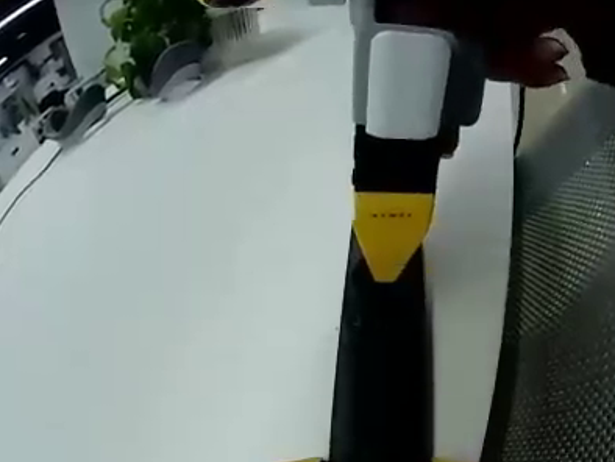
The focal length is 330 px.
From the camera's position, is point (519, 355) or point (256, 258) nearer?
point (519, 355)

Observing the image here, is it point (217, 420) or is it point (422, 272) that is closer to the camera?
point (217, 420)

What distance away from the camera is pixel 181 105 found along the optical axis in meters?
0.436

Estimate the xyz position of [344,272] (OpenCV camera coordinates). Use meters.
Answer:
(0.019, 0.022, 0.174)

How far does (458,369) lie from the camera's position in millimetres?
124

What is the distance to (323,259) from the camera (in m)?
0.182

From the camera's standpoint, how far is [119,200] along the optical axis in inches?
11.50

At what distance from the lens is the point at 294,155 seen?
10.32 inches

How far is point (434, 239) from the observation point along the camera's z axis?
6.95 inches

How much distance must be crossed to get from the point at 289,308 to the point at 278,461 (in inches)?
2.98

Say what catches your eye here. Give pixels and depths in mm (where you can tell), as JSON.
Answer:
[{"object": "white desk", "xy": [159, 316], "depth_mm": 182}, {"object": "green potted plant", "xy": [153, 30]}, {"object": "long black remote control", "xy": [380, 395], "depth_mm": 107}]

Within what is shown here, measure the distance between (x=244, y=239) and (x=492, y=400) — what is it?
6.54 inches

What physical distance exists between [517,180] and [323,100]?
0.684 ft

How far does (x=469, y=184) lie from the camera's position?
0.204 m

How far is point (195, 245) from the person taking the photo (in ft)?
0.704

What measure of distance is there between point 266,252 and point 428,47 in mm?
146

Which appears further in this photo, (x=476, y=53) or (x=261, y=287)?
(x=261, y=287)

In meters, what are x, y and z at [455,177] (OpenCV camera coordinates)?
(0.100, -0.041, 0.211)
